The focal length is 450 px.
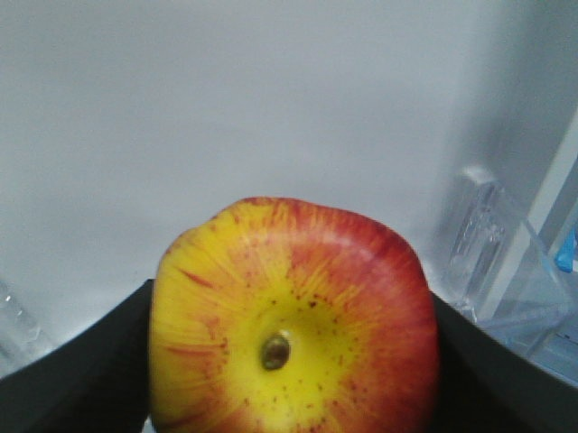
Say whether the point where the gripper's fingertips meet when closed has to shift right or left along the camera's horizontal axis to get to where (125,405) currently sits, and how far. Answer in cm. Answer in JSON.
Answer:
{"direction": "left", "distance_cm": 2.3}

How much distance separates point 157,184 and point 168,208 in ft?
0.051

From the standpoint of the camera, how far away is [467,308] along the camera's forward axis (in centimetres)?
28.2

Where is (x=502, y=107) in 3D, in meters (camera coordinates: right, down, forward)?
(0.105, -0.046, 0.219)

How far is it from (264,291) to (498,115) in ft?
0.605

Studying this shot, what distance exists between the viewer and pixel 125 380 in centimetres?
7.2

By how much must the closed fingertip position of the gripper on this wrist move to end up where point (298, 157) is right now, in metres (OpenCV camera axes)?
(0.006, -0.052, 0.100)

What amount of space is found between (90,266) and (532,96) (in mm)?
235

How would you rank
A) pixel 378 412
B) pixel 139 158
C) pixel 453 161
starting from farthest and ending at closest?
1. pixel 453 161
2. pixel 139 158
3. pixel 378 412

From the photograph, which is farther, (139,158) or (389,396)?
(139,158)

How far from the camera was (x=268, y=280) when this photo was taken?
87 mm

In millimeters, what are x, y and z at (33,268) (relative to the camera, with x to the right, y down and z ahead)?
(-131, 34, 235)

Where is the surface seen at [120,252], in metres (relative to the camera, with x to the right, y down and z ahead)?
(-0.087, 0.026, 0.237)

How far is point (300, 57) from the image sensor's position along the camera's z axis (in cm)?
19.2

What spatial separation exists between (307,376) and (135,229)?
0.165m

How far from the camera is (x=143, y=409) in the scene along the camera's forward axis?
0.096 m

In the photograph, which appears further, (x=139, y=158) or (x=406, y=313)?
(x=139, y=158)

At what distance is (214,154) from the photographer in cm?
21.2

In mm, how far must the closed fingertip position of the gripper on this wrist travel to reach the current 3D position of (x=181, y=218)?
124

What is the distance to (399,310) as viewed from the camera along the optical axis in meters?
0.082

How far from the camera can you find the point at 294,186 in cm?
23.2

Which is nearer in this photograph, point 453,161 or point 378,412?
point 378,412

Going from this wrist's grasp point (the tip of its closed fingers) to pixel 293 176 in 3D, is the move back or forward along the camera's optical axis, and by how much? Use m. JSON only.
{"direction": "forward", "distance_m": 0.107}

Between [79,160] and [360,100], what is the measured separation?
0.130m

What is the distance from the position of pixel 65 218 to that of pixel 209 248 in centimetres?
15.9

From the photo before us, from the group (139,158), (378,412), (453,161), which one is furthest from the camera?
(453,161)

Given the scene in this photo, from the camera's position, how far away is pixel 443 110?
0.726 ft
